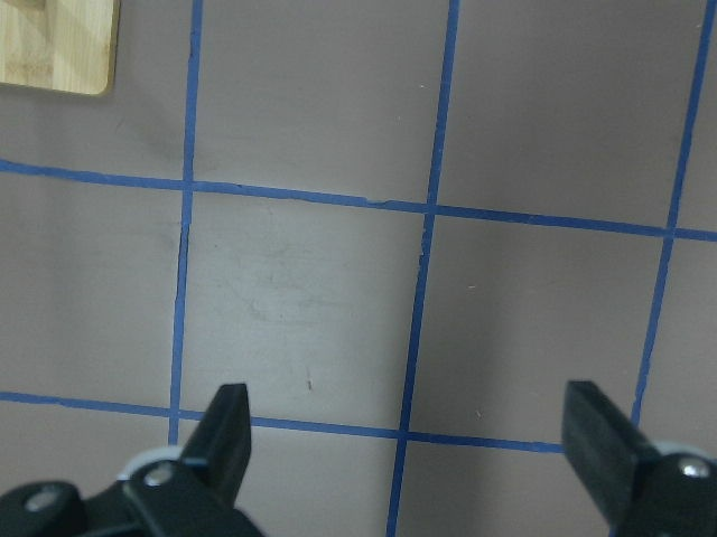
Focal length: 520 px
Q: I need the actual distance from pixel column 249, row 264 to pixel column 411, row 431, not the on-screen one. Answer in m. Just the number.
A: 0.239
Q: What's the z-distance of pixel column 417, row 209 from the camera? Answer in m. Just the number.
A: 0.519
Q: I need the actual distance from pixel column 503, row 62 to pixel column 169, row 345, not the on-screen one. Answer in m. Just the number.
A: 0.436
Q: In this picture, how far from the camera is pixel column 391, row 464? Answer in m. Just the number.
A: 0.539
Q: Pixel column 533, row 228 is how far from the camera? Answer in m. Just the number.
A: 0.521
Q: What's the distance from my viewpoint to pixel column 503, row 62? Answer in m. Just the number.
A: 0.508
